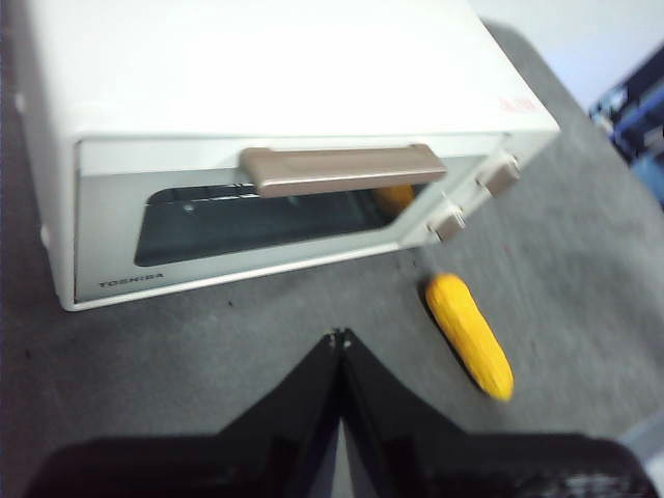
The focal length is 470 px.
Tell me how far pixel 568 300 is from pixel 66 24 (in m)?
0.60

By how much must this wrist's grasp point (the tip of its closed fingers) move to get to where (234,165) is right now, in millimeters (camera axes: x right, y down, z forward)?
(-58, -75, 133)

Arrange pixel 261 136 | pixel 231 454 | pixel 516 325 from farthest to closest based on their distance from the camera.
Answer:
pixel 516 325
pixel 261 136
pixel 231 454

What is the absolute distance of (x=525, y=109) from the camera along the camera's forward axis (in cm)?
37.1

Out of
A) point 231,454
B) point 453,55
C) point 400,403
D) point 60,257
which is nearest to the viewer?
point 231,454

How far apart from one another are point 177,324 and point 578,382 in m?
0.44

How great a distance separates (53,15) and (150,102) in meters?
0.06

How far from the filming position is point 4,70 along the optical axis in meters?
0.44

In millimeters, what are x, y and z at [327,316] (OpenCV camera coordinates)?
(-12, 63, 442)

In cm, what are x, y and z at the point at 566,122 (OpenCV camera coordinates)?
(43.5, -24.3, 90.7)

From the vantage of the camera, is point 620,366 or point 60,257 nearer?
point 60,257

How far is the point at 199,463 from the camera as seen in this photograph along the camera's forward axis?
0.05 metres

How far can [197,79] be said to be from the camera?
237mm

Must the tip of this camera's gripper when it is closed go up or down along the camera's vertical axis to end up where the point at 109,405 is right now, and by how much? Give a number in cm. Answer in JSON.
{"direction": "down", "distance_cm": 7.8}

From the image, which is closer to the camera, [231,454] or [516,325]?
[231,454]

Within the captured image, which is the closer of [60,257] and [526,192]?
[60,257]

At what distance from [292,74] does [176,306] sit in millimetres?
215

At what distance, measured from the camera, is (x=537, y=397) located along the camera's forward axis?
49.9 centimetres

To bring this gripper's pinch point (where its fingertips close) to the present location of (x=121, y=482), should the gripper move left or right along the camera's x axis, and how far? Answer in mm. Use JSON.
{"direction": "left", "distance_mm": 25}

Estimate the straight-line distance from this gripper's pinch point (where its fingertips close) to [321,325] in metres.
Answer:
0.32

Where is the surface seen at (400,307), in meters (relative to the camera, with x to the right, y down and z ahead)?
(0.063, 0.060, 0.485)

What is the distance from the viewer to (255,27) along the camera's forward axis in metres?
0.28

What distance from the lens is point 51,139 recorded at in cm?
20.3

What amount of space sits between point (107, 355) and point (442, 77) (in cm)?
31.6

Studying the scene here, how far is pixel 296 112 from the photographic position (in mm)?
256

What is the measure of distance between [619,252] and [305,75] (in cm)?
64.7

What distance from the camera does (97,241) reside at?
26.7 cm
